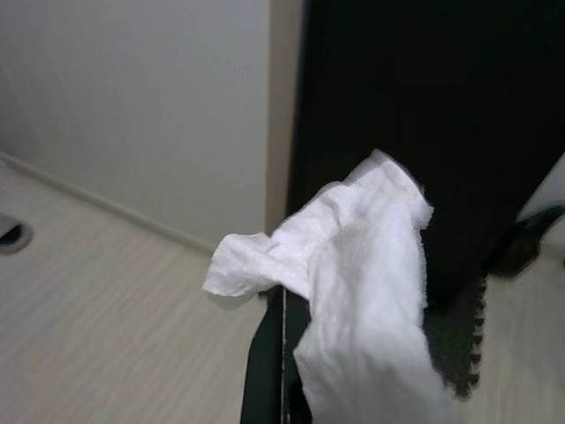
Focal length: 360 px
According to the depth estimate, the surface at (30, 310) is 38 inches from the camera.
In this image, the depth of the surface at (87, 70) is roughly 33 inches.
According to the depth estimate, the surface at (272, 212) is 35 inches from the camera.
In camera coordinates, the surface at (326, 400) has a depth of 3 inches.
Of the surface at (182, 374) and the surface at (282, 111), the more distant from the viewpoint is the surface at (182, 374).
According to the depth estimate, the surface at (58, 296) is 40 inches from the camera.
